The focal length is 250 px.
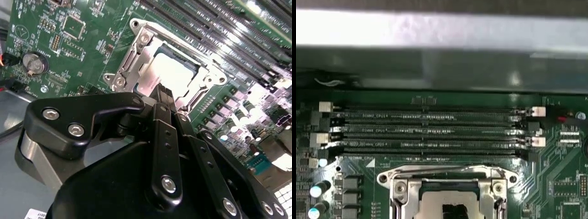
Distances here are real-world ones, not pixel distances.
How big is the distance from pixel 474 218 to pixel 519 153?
0.056 metres

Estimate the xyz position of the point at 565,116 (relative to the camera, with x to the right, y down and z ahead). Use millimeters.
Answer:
(82, 5, 167)

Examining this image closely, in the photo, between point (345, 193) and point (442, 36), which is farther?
point (345, 193)

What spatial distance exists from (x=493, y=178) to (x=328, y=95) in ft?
0.435

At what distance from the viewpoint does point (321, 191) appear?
0.565ft

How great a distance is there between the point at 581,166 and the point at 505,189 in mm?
62

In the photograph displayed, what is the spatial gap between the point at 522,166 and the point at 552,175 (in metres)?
0.025

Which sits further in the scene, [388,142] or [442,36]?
[388,142]

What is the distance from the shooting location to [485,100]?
0.610 ft

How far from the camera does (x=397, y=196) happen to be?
0.176 m

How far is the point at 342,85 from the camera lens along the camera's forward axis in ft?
0.570

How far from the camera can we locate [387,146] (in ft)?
0.593

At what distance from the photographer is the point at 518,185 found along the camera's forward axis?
0.187 metres

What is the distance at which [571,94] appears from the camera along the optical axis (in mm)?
191

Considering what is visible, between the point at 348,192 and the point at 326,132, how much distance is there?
0.146ft

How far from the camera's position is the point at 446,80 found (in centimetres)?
14.9

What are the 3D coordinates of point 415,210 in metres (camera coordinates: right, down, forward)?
(-0.018, 0.070, 0.176)

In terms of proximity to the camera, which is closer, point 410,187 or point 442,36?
point 442,36

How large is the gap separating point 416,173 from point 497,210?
6.3 centimetres

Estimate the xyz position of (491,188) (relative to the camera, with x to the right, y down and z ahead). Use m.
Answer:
(0.035, 0.056, 0.180)

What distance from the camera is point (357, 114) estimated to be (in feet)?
0.592
